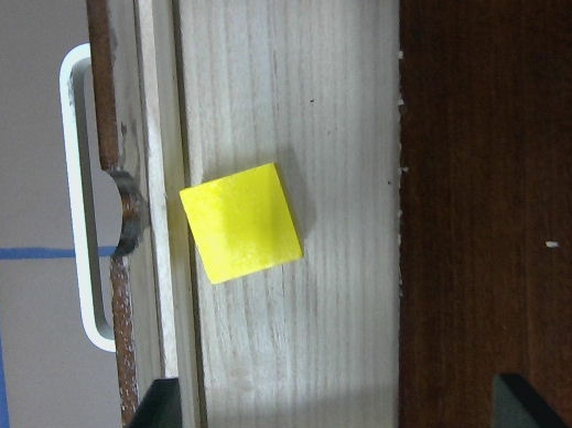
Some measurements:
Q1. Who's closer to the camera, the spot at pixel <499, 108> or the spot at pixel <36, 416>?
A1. The spot at pixel <499, 108>.

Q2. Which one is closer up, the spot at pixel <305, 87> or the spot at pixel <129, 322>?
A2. The spot at pixel <129, 322>.

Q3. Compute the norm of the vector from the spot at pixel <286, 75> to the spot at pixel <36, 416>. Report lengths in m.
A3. Approximately 0.376 metres.

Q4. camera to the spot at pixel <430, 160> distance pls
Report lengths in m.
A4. Approximately 0.207 metres.

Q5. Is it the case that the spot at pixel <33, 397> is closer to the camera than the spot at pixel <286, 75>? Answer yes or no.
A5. No.

